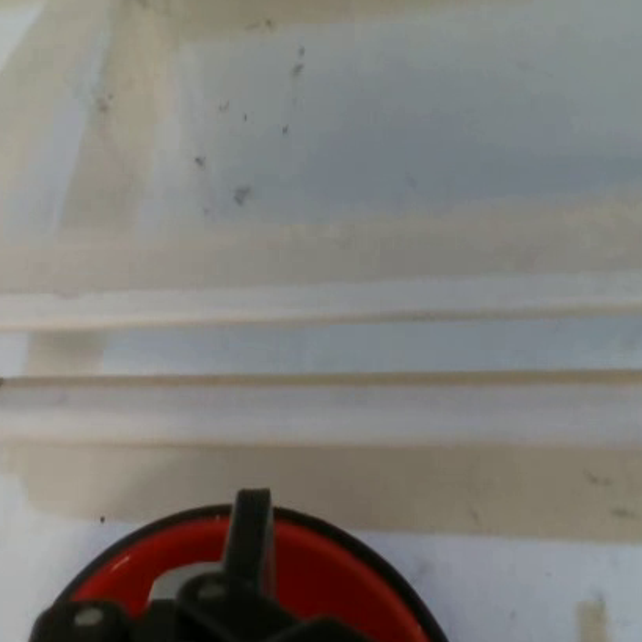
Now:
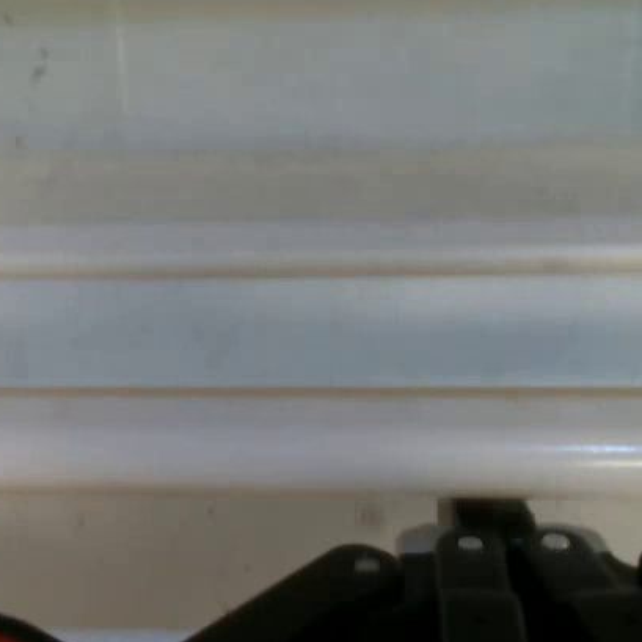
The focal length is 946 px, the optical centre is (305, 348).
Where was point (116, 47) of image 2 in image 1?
[360, 40]
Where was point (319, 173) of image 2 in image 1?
[541, 142]
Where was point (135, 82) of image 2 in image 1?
[378, 70]
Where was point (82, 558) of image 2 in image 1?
[353, 472]
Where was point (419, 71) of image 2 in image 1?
[635, 38]
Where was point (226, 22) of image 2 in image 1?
[455, 7]
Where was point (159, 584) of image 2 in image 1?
[414, 494]
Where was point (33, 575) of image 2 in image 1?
[317, 484]
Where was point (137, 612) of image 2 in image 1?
[398, 515]
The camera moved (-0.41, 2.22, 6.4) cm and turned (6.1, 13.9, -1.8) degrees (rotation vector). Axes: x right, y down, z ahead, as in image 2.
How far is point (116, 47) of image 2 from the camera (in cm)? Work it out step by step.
Match in image 1: (360, 40)
Lens distortion: small
Without the rotation = (360, 40) rotated by (-6.1, -13.9, 1.8) degrees = (138, 143)
Disparity in y = 143 - 47 = 96 px
Pixels from centre = 143 - 348 = -205 px
Depth = (focal length * move down - pixels from centre * move ahead) / disparity = (946 * 2.22 - (-205) * 6.4) / 96 = (2100.12 - (-1312)) / 96 = 3412.12 / 96 = 35.5 cm
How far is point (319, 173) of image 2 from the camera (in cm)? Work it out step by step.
Match in image 1: (541, 142)
Lens distortion: small
Without the rotation = (541, 142) rotated by (-6.1, -13.9, 1.8) degrees = (309, 254)
Disparity in y = 254 - 173 = 81 px
Pixels from centre = 254 - 348 = -94 px
Depth = (focal length * move down - pixels from centre * move ahead) / disparity = (946 * 2.22 - (-94) * 6.4) / 81 = (2100.12 - (-601.6)) / 81 = 2701.72 / 81 = 33.4 cm
